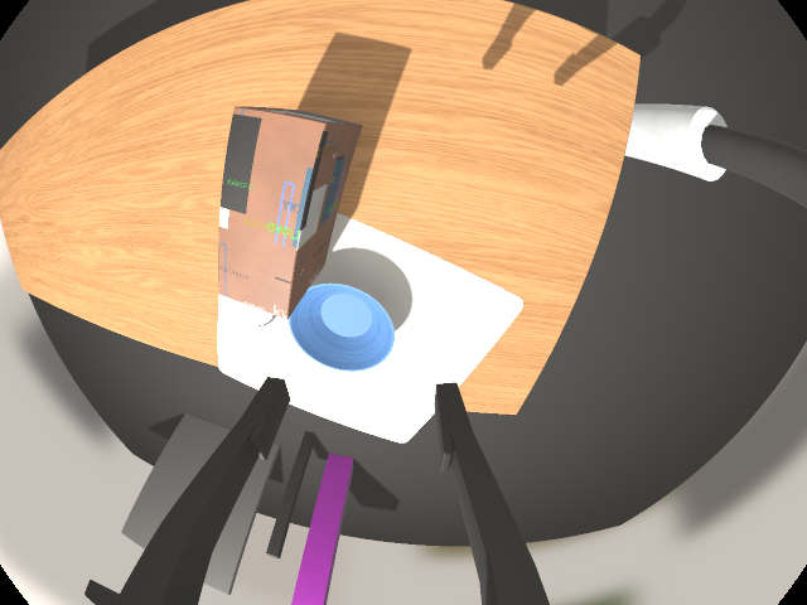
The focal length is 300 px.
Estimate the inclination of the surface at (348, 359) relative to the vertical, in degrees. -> 42
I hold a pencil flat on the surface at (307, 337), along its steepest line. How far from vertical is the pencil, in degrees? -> 42
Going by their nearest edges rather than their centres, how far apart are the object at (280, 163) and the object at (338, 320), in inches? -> 0.2
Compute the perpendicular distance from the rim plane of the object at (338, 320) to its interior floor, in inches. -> 1.2
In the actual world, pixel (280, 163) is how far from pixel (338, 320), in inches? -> 8.5
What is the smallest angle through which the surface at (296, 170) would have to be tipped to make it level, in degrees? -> 0
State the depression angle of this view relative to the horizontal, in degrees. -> 57
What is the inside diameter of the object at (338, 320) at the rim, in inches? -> 4.6
